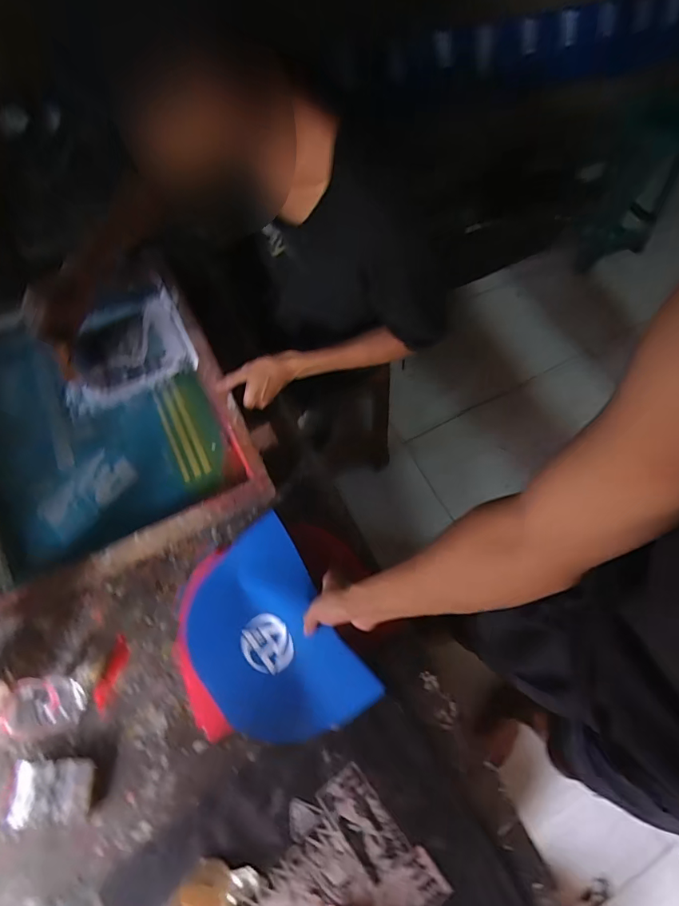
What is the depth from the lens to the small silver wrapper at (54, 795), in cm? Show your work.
Edge pixels: (7, 795), (92, 795)
True span parallel to the image plane ≈ 11.0 cm
Apparent span = 92 - 7 = 85 px
Focal length ≈ 470 px
Distance = focal length * true span / apparent span = 470 * 11.0 / 85 = 60.8 cm
